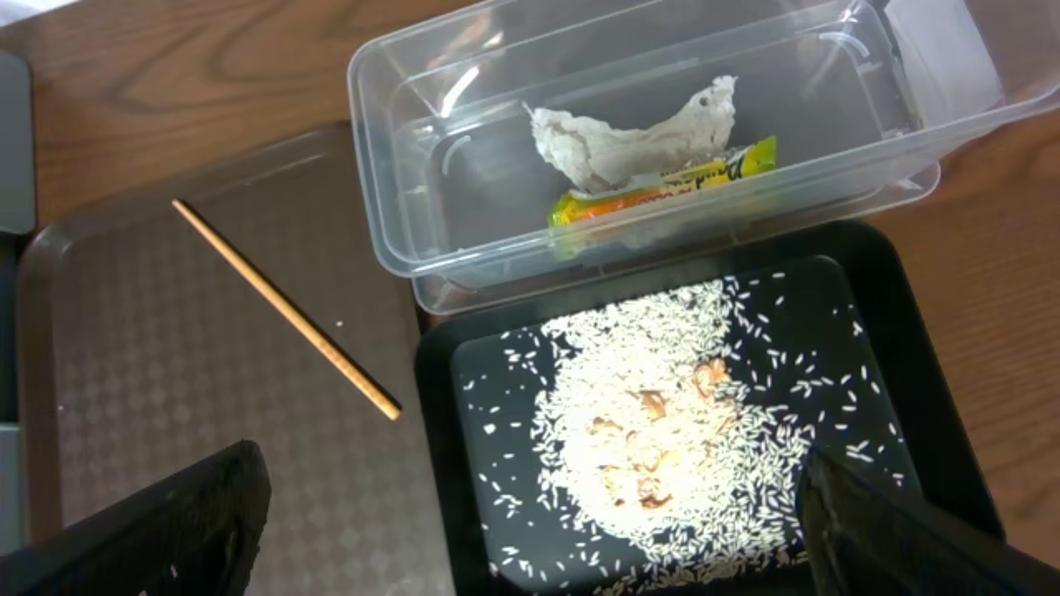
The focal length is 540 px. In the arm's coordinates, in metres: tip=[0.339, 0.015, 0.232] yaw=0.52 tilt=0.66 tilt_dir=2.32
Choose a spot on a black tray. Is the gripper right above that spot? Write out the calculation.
Black tray: at (848, 242)
Spot straight below the gripper: (593, 434)
Gap right in the image ≈ 0.149 m
Gap up in the image ≈ 0.109 m
Image right, in the arm's axes = (cos(yaw), sin(yaw)) = (cos(0.52), sin(0.52)) = (0.868, 0.497)
Image up, in the arm's axes = (-sin(yaw), cos(yaw)) = (-0.497, 0.868)
Move = gap right · image right + gap up · image up = 0.149 · (0.868, 0.497) + 0.109 · (-0.497, 0.868) = (0.075, 0.169) m
Target = tip + move = (0.339, 0.015) + (0.075, 0.169) = (0.414, 0.184) m
Length of the move = √(0.075² + 0.169²) = 0.185 m
Lined up (within 0.02 m)? 0.185 ≥ 0.02, so no
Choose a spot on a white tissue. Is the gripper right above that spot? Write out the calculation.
White tissue: at (598, 154)
Spot straight below the gripper: (593, 434)
Gap right in the image ≈ 0.009 m
Gap up in the image ≈ 0.168 m
Image right, in the arm's axes = (cos(yaw), sin(yaw)) = (cos(0.52), sin(0.52)) = (0.868, 0.497)
Image up, in the arm's axes = (-sin(yaw), cos(yaw)) = (-0.497, 0.868)
Move = gap right · image right + gap up · image up = 0.009 · (0.868, 0.497) + 0.168 · (-0.497, 0.868) = (-0.076, 0.150) m
Target = tip + move = (0.339, 0.015) + (-0.076, 0.150) = (0.263, 0.165) m
Length of the move = √((-0.076)² + 0.150²) = 0.168 m
Lined up (within 0.02 m)? 0.168 ≥ 0.02, so no
